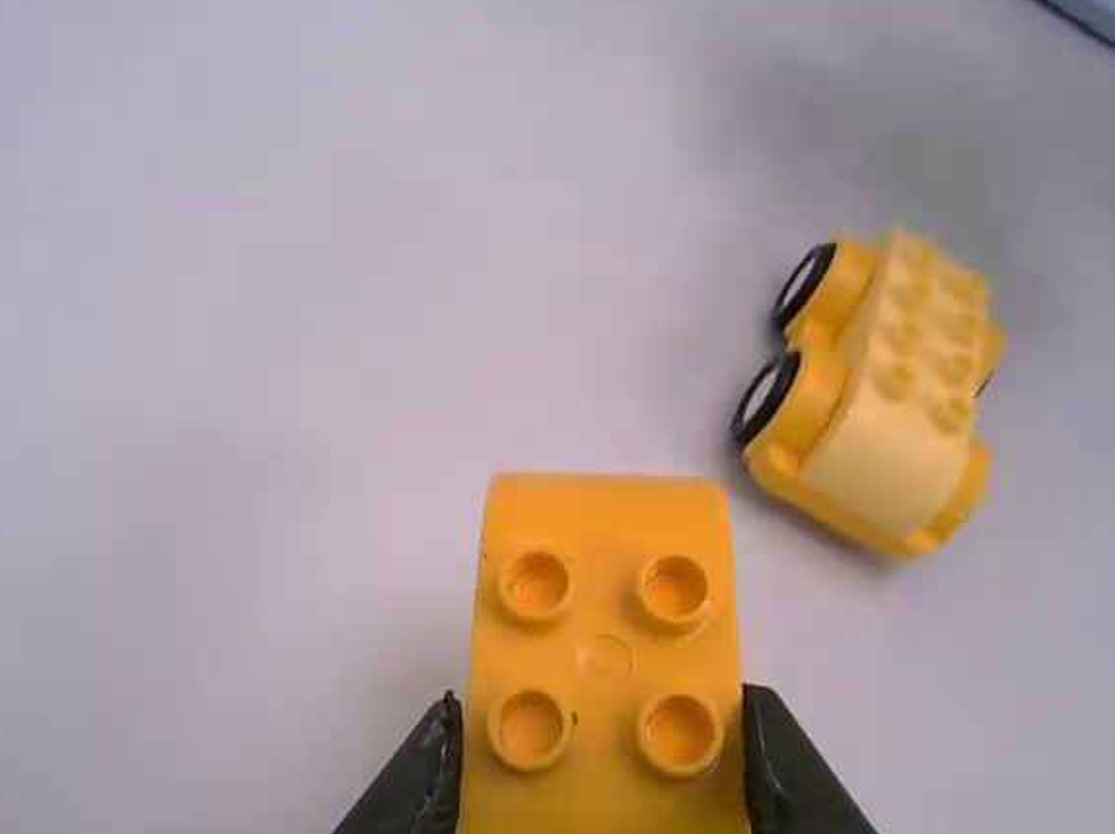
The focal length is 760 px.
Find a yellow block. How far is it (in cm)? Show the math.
Pixel: (602, 819)
Endpoints: (467, 700), (740, 700)
Size in the image = 740 - 467 = 273 px
True size ≈ 3.1 cm
Distance = focal length × true size / size in the image = 760 × 3.1 / 273 = 8.6 cm
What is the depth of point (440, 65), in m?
0.24
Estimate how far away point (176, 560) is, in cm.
15.1
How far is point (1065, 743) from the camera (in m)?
0.20
